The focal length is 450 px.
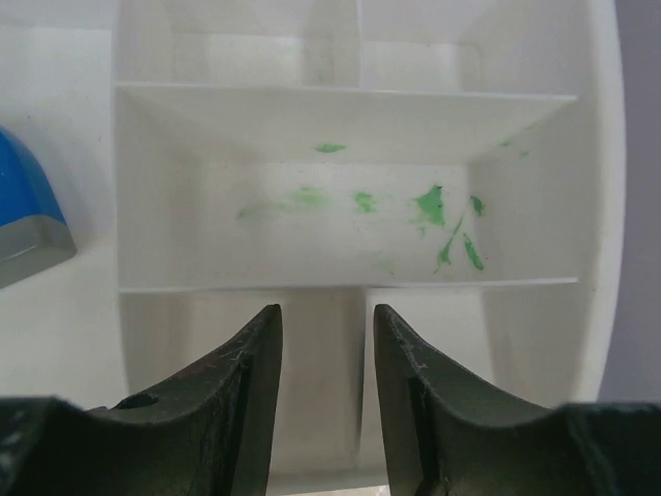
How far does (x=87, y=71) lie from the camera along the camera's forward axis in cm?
16.2

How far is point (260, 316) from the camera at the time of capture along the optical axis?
0.413 feet

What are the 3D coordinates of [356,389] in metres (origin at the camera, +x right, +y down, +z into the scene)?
(0.009, 0.048, 0.150)

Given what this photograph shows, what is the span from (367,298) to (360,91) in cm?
6.9

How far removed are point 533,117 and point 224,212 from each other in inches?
4.13

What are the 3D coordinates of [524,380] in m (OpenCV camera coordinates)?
(0.064, 0.044, 0.145)

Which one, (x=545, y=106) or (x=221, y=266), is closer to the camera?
(x=545, y=106)

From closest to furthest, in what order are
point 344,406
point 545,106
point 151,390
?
point 151,390 → point 545,106 → point 344,406

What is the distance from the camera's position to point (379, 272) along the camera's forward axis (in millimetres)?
158

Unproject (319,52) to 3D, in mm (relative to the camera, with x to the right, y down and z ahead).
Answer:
(-4, -72, 165)

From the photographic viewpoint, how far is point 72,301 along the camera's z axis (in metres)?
0.15

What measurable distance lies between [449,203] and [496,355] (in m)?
0.06

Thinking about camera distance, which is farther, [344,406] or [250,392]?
[344,406]

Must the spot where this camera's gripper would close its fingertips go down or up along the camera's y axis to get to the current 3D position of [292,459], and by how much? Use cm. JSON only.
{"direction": "down", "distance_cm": 4.8}

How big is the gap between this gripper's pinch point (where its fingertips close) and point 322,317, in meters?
0.005

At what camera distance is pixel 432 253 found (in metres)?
0.16

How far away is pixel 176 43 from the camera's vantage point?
163 millimetres

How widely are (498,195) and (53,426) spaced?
0.15 m

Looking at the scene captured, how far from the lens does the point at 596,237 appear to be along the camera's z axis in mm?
118

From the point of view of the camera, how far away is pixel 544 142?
0.447ft

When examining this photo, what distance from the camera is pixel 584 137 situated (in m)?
0.12

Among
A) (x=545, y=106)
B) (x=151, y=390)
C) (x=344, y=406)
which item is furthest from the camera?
(x=344, y=406)

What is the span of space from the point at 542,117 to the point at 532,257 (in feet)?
0.14

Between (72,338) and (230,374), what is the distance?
0.302ft

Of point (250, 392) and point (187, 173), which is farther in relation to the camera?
point (187, 173)

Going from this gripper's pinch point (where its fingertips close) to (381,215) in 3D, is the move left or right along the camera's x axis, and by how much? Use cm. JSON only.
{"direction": "right", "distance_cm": 1.9}

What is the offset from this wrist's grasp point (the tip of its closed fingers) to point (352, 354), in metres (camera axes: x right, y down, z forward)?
(0.008, 0.015, 0.002)
